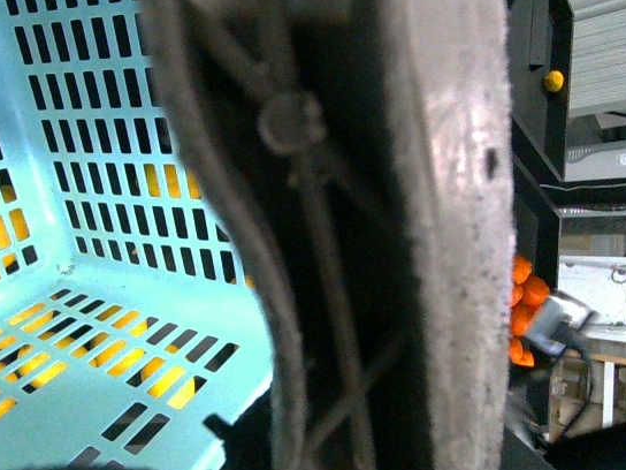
### camera to the spot at pixel (52, 126) distance pls
I need it in centimetres.
29.5 centimetres

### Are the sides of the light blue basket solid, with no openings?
No, the basket has rows of slots in it.

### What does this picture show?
It shows a close-up of a dark object with a grey rim in front of a light blue slotted basket, with some orange items off to the right.

### Distance of the slotted basket floor at pixel (68, 356) from the lens, in centimetres?
26.6 centimetres

### distance from camera to the spot at pixel (198, 280), in centimetres?
31.0 centimetres

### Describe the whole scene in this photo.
A large, blurry dark object with a pale grey rim fills the middle of the view, close to the camera. To the left is a light blue plastic basket with rows of slots, and yellow shows through some of them. On the right, several orange items sit in a dark area, with pale and metallic-looking surfaces beyond.

